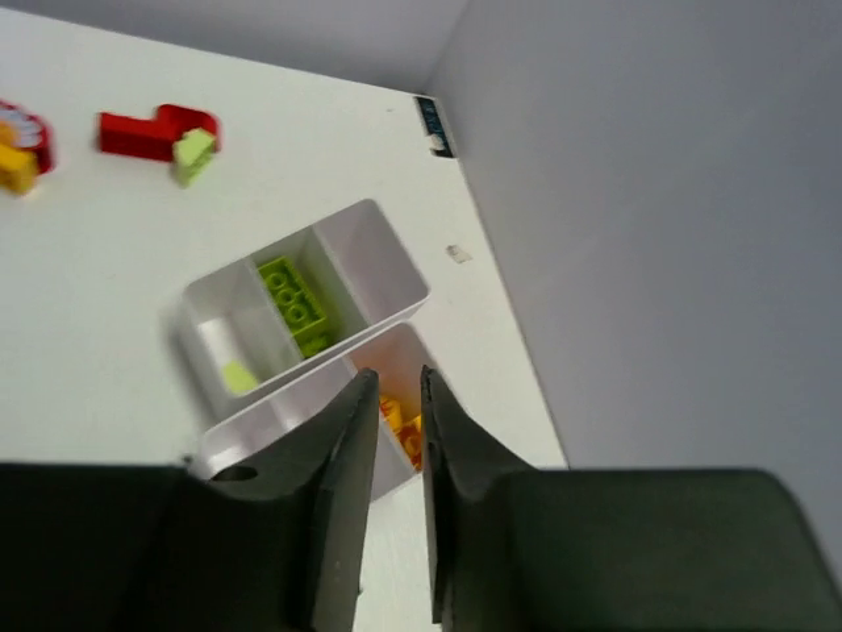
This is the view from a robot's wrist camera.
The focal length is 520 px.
Check the distance from my fingertips to the red lego near (x=30, y=131). Give it in centimeters. No need to be exact.
Close to 44 cm.
